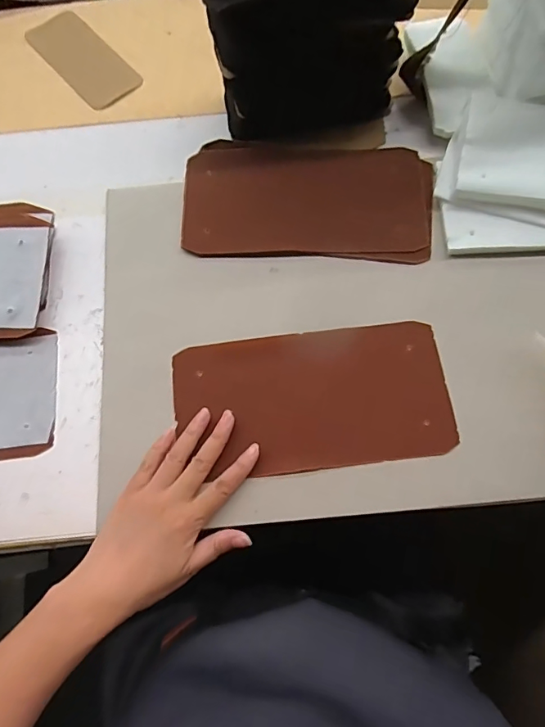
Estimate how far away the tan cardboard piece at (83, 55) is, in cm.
58.2
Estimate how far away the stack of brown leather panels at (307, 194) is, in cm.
51.0
